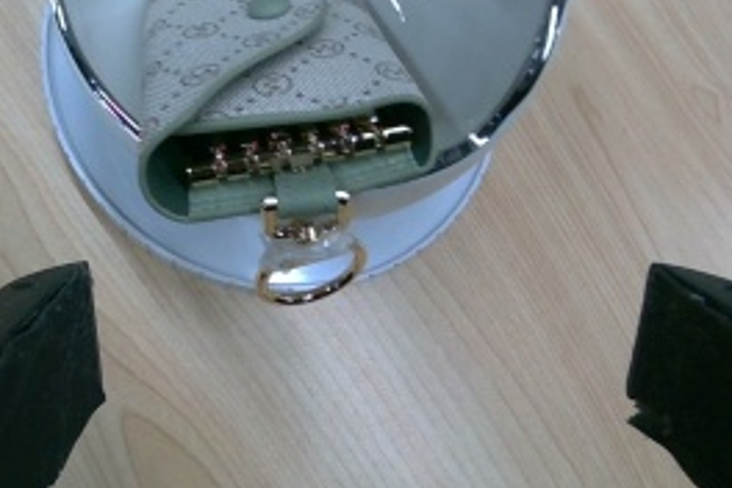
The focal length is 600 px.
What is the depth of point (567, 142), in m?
0.254
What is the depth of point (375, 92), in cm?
12.5
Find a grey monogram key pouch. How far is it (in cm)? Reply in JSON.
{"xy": [281, 95], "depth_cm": 12.6}
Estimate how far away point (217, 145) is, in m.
0.130
